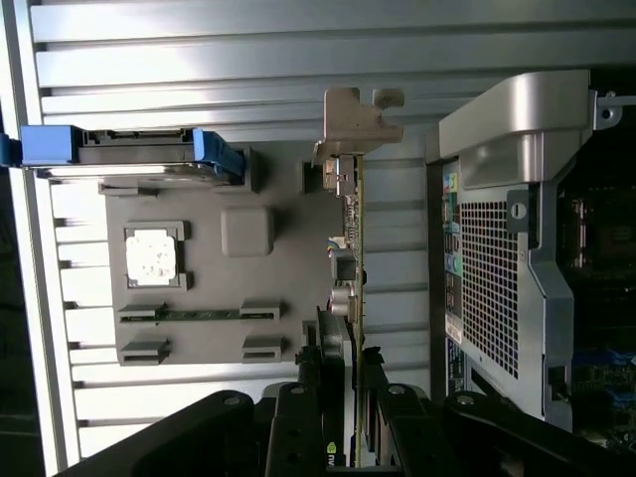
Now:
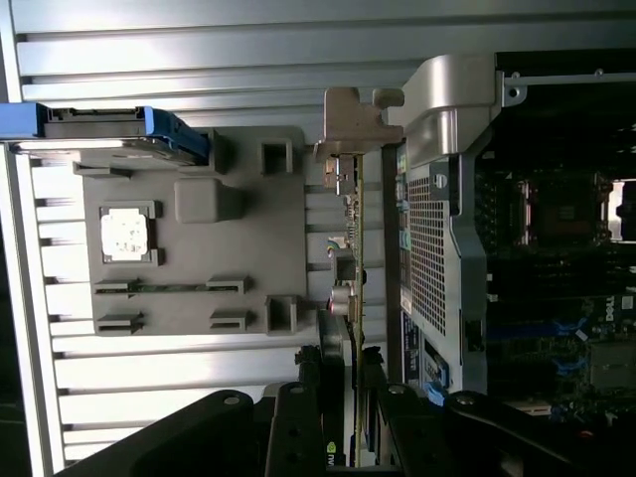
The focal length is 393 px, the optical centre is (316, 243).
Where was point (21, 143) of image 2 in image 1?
[52, 169]
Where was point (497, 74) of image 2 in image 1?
[590, 93]
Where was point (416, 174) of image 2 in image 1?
[474, 196]
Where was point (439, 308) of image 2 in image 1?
[508, 346]
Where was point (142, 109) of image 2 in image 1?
[189, 132]
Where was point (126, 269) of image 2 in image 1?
[153, 294]
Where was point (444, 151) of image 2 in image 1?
[526, 179]
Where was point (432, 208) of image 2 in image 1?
[499, 236]
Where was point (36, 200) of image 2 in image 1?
[55, 219]
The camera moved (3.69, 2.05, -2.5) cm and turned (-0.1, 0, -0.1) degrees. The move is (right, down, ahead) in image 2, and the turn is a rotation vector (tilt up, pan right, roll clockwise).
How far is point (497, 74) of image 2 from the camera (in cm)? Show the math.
Match in image 1: (590, 93)
Lens distortion: small
Corrected for the turn = (590, 93) rotated by (0.1, 0, 0.1) degrees = (590, 93)
Disparity in x = 590 − 497 = 93 px
Pixels from centre = 590 − 316 = 274 px
Depth = (focal length × move right − pixels from centre × move ahead) / disparity = (393 × 3.69 − 274 × (-2.5)) / 93 = (1450.17 − (-685)) / 93 = 2135.17 / 93 = 23.0 cm
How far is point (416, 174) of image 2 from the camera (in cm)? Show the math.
Match in image 1: (474, 196)
Lens distortion: small
Corrected for the turn = (474, 196) rotated by (0.1, 0, 0.1) degrees = (474, 196)
Disparity in x = 474 − 416 = 58 px
Pixels from centre = 474 − 316 = 158 px
Depth = (focal length × move right − pixels from centre × move ahead) / disparity = (393 × 3.69 − 158 × (-2.5)) / 58 = (1450.17 − (-395)) / 58 = 1845.17 / 58 = 31.8 cm
